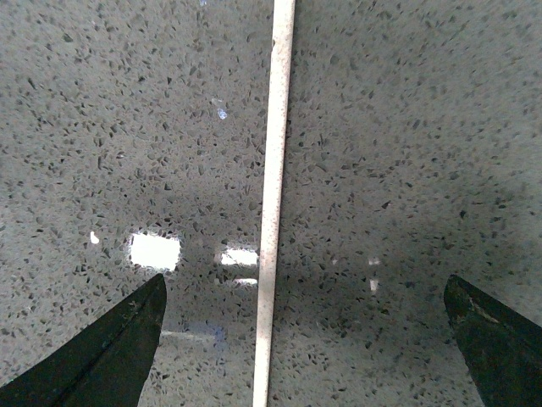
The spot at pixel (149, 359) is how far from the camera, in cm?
8.8 centimetres
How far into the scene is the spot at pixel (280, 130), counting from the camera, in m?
0.119 metres
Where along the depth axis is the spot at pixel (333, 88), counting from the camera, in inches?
4.7 inches
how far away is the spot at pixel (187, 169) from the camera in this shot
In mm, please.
124 millimetres
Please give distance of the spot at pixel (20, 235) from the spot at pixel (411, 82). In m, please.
0.156 metres
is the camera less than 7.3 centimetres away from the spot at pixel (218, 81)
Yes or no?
no
